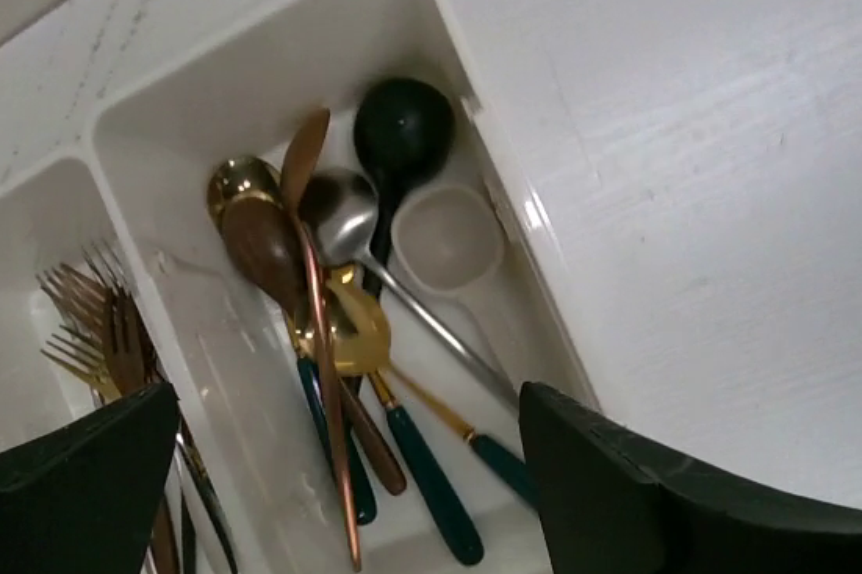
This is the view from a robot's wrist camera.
- If the spoons seen at <337, 321> shifted slightly right in the frame, would the horizontal distance between the spoons seen at <337, 321> and the forks seen at <121, 338> shrink?
A) no
B) yes
- A)
- Fill the blank with left or right so the sentence is correct for the camera view: 'The gripper is not to the ___ of the forks seen at <121, 338>.'
A) right
B) left
- B)
